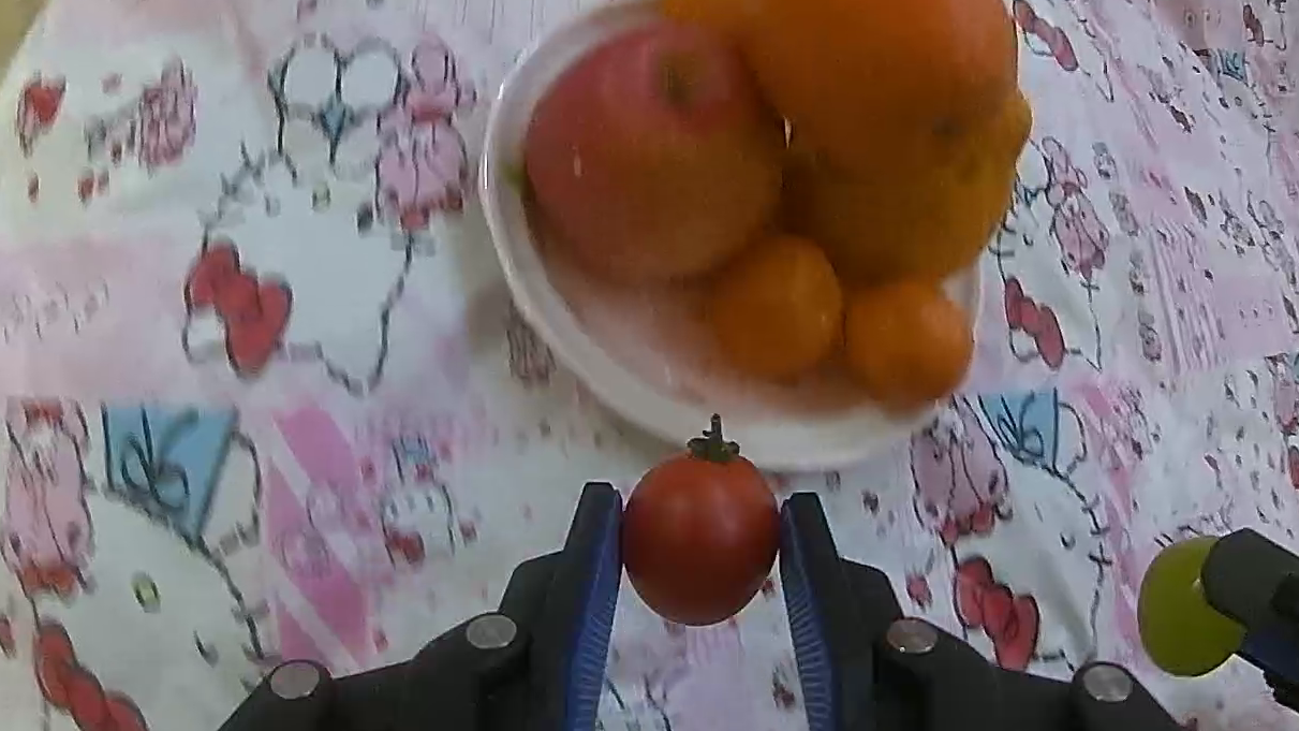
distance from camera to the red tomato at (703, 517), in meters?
About 0.116 m

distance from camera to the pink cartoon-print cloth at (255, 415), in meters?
About 0.160 m

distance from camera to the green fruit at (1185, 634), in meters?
About 0.108 m

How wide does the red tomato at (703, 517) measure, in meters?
About 0.033 m

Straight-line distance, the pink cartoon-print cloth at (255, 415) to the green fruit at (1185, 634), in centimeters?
About 24.8 cm

